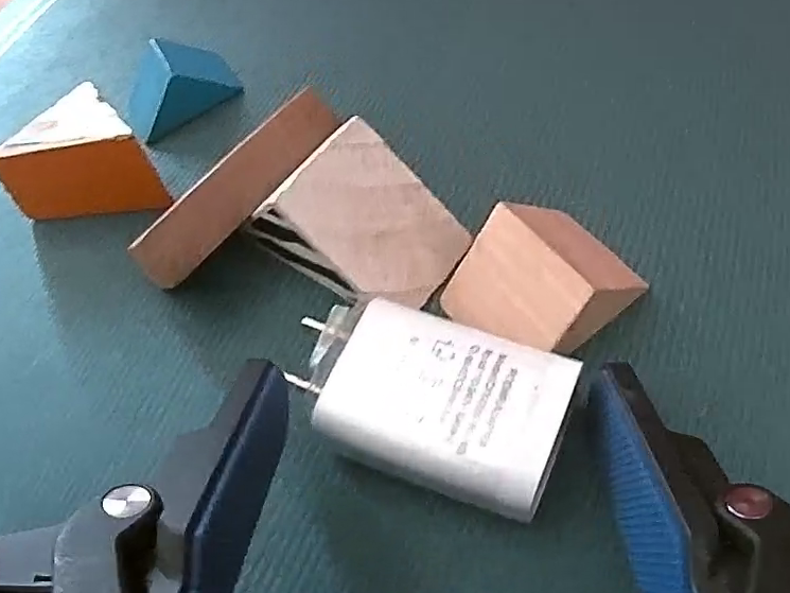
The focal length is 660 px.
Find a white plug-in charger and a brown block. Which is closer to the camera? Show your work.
White plug-in charger: at (449, 404), depth ≈ 10.7 cm
Brown block: at (233, 190), depth ≈ 14.8 cm
Depths: 10.7 < 14.8
Closer: white plug-in charger
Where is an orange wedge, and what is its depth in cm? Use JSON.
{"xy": [77, 163], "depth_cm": 16.5}
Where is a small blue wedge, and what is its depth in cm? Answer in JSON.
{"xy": [178, 89], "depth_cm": 19.4}
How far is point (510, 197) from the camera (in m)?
0.164
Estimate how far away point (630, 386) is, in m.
0.105
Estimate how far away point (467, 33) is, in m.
0.212
